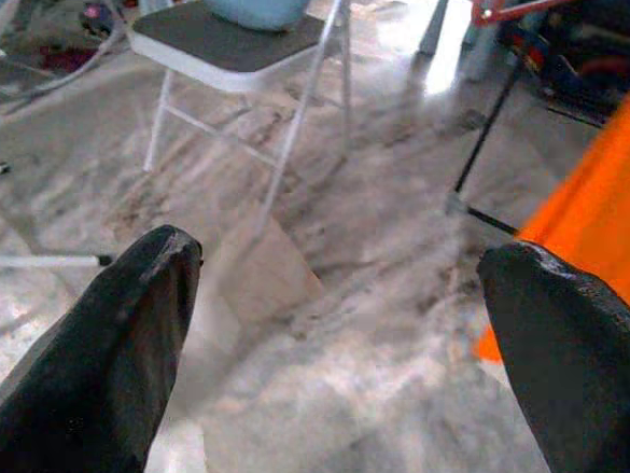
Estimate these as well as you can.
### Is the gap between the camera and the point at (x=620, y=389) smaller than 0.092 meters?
Yes.

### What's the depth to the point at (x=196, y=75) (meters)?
0.860 meters or so.

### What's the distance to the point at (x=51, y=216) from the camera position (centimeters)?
Its depth is about 110.0 centimeters.

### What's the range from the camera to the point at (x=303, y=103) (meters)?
It's 0.971 meters away.

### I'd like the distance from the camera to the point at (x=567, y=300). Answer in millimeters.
Roughly 73 millimeters from the viewpoint.

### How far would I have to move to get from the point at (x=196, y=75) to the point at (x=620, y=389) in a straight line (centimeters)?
They're about 91.1 centimeters apart.

